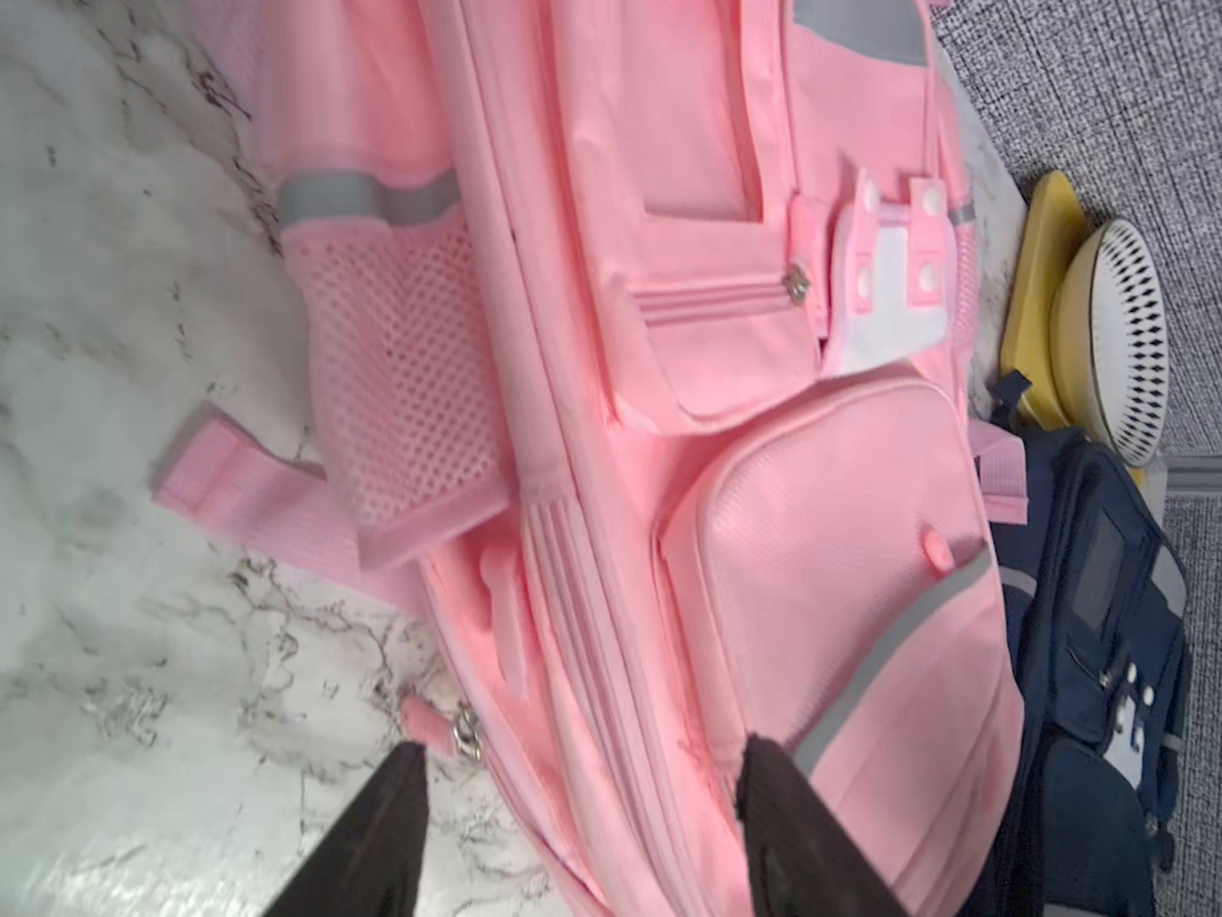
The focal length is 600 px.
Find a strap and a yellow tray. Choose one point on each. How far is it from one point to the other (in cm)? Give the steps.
Strap: at (995, 446), depth ≈ 38.4 cm
Yellow tray: at (1054, 230), depth ≈ 51.0 cm
Difference in the image plane ≈ 21.9 cm
Depth difference = 51.0 − 38.4 = 12.6 cm
Total distance = √(difference in the image plane² + depth difference²) = √(21.9² + 12.6²) = 25.3 cm
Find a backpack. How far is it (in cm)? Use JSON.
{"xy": [601, 130], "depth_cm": 14.2}
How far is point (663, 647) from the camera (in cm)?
15.3
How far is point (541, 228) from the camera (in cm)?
13.1
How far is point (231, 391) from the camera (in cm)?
17.5
